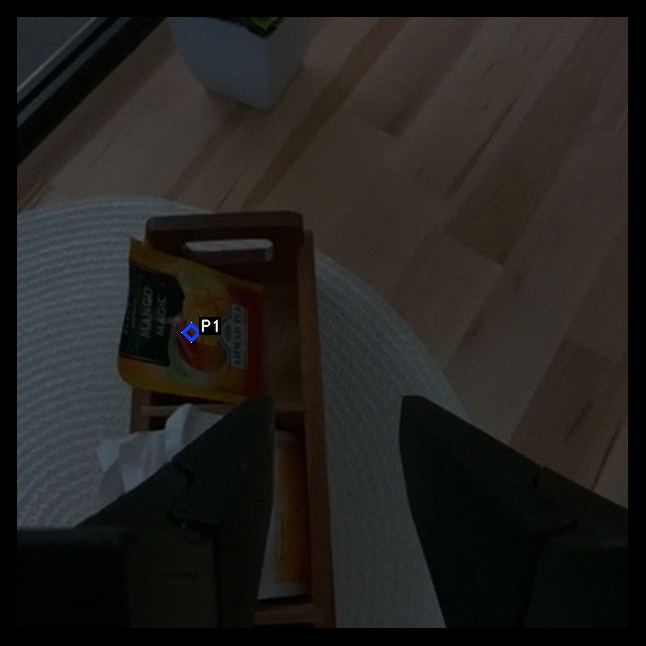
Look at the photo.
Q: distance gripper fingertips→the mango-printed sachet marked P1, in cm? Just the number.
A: 14.9
